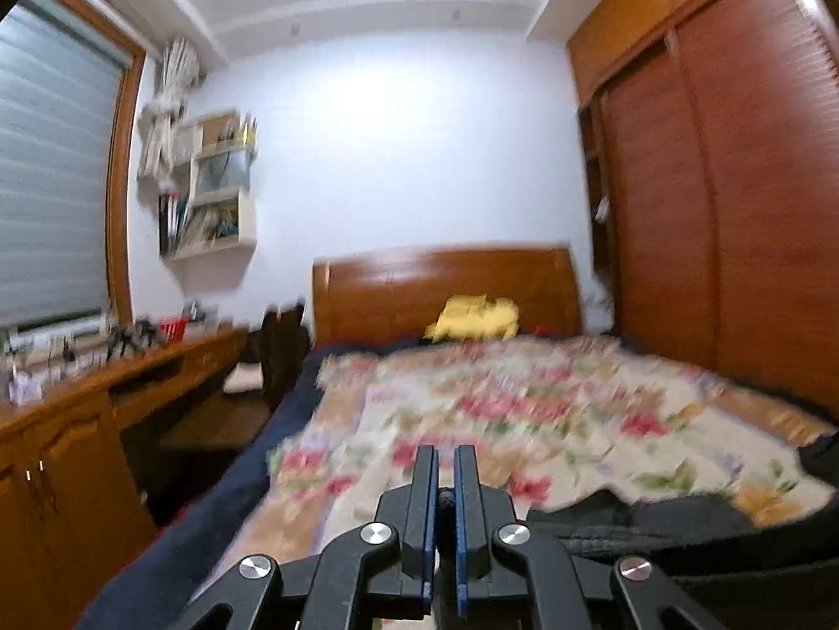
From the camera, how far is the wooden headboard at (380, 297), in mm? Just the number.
1906
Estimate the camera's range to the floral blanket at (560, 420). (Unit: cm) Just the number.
95.3
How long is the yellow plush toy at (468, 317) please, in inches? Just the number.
14.4
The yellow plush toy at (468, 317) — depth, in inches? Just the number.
70.8
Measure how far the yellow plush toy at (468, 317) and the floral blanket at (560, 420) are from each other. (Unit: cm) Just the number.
93.5
